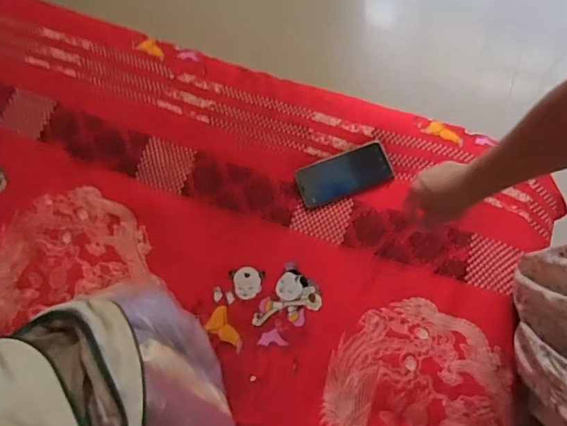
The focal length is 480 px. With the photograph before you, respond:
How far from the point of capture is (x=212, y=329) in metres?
0.77

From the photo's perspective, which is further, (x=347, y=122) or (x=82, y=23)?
(x=82, y=23)

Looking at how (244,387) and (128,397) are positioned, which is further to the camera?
(244,387)

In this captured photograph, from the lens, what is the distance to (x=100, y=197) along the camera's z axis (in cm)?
87.7

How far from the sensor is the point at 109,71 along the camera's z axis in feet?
3.14

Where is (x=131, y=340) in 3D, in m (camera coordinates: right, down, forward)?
(-0.163, 0.138, 0.566)

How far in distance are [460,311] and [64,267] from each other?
0.63 m

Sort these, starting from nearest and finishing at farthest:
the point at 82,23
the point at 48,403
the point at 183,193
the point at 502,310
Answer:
1. the point at 48,403
2. the point at 502,310
3. the point at 183,193
4. the point at 82,23

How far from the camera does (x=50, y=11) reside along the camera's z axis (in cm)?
108.3

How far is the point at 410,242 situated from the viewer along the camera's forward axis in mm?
758

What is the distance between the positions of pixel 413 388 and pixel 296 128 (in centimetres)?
47.1

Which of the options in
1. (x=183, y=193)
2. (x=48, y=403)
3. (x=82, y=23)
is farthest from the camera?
(x=82, y=23)

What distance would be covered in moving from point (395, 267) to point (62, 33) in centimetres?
81.7

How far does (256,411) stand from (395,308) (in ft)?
0.81

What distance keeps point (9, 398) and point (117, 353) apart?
9.5 cm

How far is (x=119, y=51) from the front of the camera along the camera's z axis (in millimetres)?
987

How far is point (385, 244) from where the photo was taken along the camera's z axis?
766 mm

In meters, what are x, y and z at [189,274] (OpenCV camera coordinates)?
(-0.145, 0.096, 0.802)

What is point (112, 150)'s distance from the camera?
0.90m

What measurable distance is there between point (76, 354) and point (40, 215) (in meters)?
0.43

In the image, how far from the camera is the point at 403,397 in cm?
67.5

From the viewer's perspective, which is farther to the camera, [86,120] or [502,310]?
[86,120]

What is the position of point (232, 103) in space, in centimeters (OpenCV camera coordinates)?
(-9.4, -20.8, 91.2)
